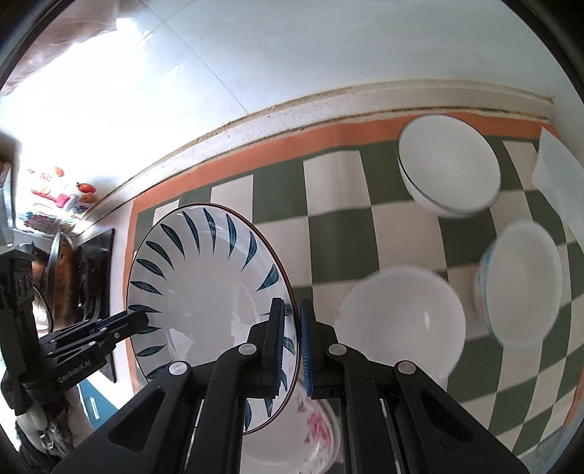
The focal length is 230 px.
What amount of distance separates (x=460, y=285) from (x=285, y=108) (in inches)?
11.69

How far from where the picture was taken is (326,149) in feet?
0.875

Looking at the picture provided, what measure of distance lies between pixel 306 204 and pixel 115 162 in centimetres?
37.3

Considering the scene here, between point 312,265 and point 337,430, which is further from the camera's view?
point 312,265

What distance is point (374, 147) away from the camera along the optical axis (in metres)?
0.246

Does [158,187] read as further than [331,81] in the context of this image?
Yes

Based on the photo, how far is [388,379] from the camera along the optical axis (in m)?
0.061

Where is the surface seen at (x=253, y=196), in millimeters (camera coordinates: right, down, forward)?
(-51, -71, 293)

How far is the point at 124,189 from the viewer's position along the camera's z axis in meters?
0.387

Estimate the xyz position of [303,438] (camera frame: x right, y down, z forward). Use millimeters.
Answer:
(13, 208, 185)

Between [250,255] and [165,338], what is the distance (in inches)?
4.45

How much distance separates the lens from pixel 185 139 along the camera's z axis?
30.2 centimetres

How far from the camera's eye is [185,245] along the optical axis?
0.491 feet

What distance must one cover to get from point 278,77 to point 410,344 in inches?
12.59

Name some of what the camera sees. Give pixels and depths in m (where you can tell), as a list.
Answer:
- pink-flowered plate (310, 430): 0.183 m
- blue-patterned bowl (522, 284)
- plain white bowl (402, 321): 0.189 m
- black-rimmed bowl (449, 171)

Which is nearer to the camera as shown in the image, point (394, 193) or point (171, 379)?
point (171, 379)

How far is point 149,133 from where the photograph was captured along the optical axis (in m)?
0.265

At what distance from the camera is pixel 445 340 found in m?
0.154
